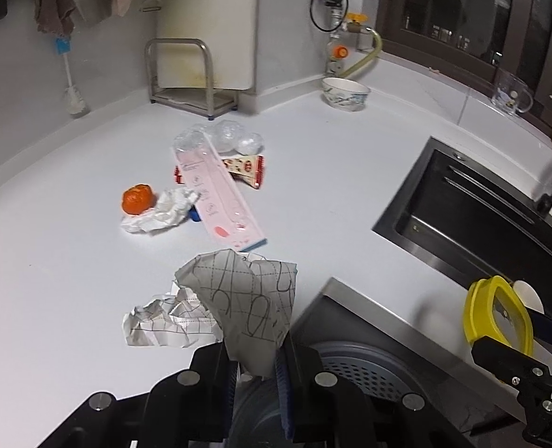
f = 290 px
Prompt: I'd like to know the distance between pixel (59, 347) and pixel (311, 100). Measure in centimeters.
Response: That's roughly 70.0 centimeters.

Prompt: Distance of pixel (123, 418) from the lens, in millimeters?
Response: Approximately 57 millimeters.

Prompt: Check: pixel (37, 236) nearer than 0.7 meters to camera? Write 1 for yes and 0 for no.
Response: 1

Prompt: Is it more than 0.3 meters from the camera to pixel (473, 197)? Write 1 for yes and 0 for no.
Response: 1

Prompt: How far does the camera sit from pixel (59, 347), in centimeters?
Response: 19.6 centimeters from the camera.

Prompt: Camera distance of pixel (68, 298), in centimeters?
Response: About 23.5 centimeters.

